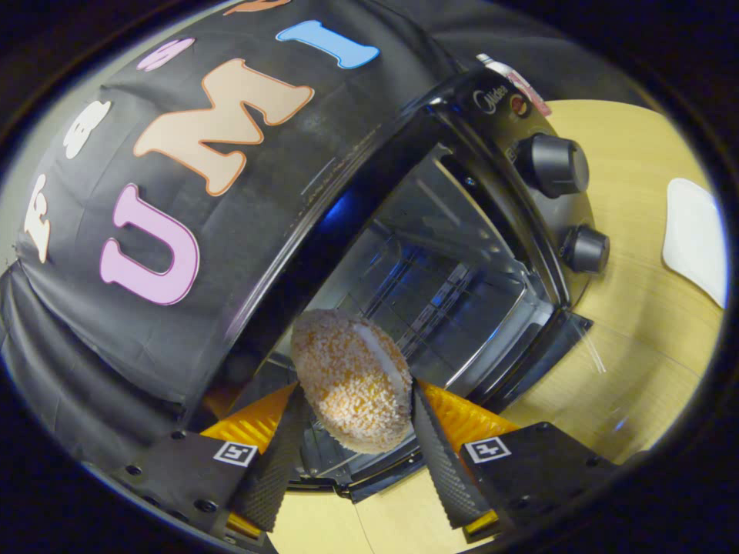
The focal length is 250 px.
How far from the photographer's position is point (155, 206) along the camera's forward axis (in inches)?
15.38

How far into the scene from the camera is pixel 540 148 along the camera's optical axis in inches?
2.91

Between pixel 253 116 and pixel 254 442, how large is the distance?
610 mm

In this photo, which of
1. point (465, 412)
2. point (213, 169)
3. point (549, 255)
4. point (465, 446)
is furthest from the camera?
point (213, 169)

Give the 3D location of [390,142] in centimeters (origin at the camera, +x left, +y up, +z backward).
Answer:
(-0.6, 4.6, -6.5)

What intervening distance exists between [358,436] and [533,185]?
6.16 inches

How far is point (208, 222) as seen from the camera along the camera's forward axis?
0.46m

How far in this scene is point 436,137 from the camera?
2.73 inches

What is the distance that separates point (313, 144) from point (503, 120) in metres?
0.51

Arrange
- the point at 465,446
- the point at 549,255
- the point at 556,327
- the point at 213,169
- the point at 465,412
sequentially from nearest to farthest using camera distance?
the point at 465,446
the point at 465,412
the point at 549,255
the point at 556,327
the point at 213,169

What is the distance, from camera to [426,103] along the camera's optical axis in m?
0.06

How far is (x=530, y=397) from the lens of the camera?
14.2 centimetres

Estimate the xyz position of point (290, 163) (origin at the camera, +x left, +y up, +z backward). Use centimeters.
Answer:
(16.7, 28.1, -47.2)

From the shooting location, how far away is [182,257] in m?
0.46

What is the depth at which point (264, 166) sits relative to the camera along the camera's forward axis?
17.93 inches

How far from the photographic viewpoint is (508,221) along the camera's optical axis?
0.333ft

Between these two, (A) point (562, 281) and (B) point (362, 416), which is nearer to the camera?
(B) point (362, 416)

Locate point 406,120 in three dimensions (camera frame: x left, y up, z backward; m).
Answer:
(-0.012, 0.057, -0.064)

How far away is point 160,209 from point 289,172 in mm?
314

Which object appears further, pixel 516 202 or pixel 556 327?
pixel 556 327

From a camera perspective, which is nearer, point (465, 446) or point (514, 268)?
point (465, 446)

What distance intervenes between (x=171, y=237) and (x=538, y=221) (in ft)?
2.06

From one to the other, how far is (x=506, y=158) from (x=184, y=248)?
0.60 meters
